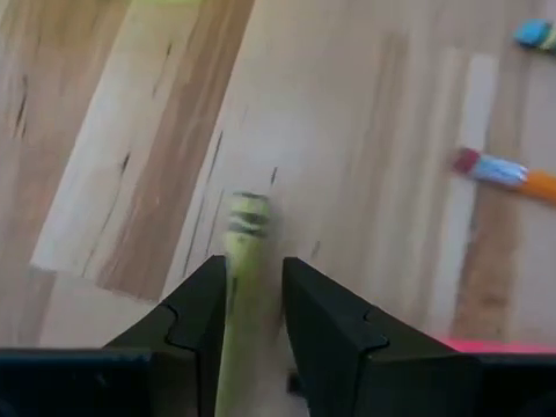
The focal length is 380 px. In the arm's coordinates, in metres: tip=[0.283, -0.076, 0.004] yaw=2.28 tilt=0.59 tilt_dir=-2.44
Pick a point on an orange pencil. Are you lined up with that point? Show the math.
Orange pencil: at (541, 185)
Where the gripper would land: (258, 278)
Error right in the image ≈ 0.089 m
Error up in the image ≈ 0.028 m
Image right, in the arm's axes = (cos(yaw), sin(yaw)) = (cos(2.28), sin(2.28)) = (-0.651, 0.759)
Image up, in the arm's axes = (-sin(yaw), cos(yaw)) = (-0.759, -0.651)
Move = error right * image right + error up * image up = 0.089 * (-0.651, 0.759) + 0.028 * (-0.759, -0.651) = (-0.079, 0.049) m
New position = tip + move = (0.283, -0.076) + (-0.079, 0.049) = (0.204, -0.027) m
Length of the move = sqrt((-0.079)^2 + 0.049^2) = 0.093 m
Lined up (within 0.02 m)? 0.093 >= 0.02, so no
